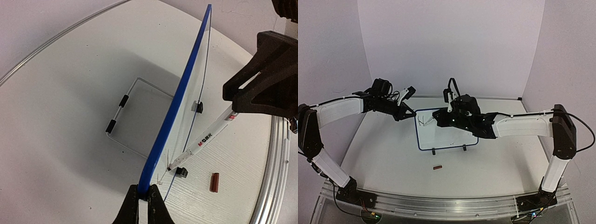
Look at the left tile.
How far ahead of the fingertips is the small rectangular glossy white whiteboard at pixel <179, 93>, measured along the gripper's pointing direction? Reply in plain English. In the pointing direction, the distance still to close between the jaws and the small rectangular glossy white whiteboard at pixel <179, 93> is 4 centimeters.
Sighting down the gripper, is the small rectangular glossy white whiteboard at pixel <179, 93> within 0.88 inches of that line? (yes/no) No.
